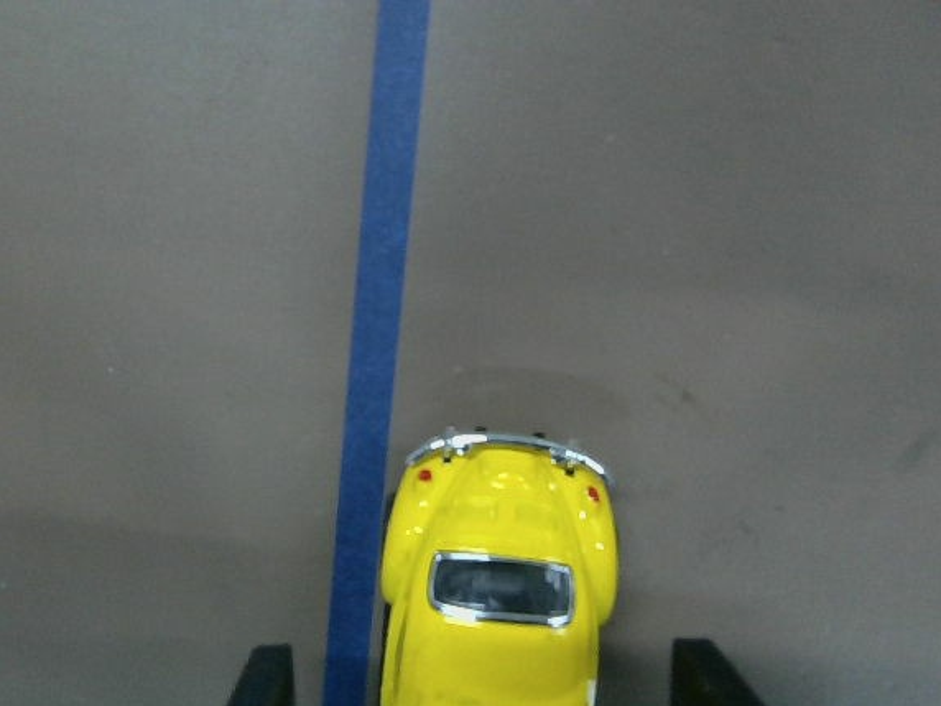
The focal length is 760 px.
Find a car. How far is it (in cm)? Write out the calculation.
Position in the image: (497, 575)
Edge pixels: (389, 607), (604, 622)
Span in pixels = √((604 - 389)² + (622 - 607)²) = 216 px
Actual span ≈ 4.2 cm
Distance = focal length × actual span / span in pixels = 760 × 4.2 / 216 = 14.8 cm
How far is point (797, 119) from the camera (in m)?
0.147
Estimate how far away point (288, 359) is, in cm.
16.6
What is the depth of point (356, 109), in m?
0.154
